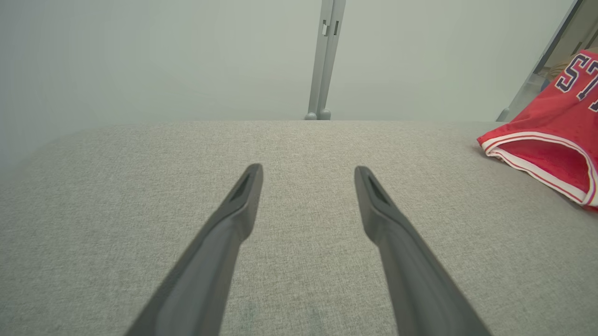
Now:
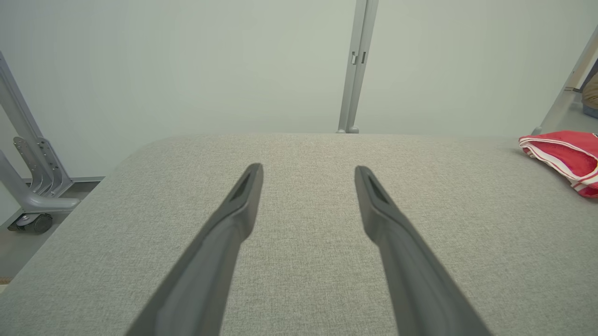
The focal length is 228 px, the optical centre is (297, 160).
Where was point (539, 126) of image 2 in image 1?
[507, 107]
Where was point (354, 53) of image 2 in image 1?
[325, 22]
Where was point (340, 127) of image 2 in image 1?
[310, 109]
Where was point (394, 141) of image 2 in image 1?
[374, 130]
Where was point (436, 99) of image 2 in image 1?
[412, 78]
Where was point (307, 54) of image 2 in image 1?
[268, 21]
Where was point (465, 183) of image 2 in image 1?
[460, 185]
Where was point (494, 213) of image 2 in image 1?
[499, 226]
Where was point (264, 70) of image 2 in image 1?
[215, 39]
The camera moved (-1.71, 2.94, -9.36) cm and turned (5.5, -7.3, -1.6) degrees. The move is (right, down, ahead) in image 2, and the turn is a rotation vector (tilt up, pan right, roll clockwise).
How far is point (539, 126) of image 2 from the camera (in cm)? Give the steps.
Match in image 1: (507, 107)
Lens distortion: too large to triangulate
Estimated depth: about 94.8 cm
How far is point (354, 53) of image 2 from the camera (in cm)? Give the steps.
Match in image 1: (325, 22)
Lens distortion: small
Without the rotation = (325, 22) rotated by (-5.5, 7.3, 1.6) degrees = (356, 49)
Disparity in y = 49 - 53 = -4 px, too small to triangulate
Estimated depth: about 68.8 cm
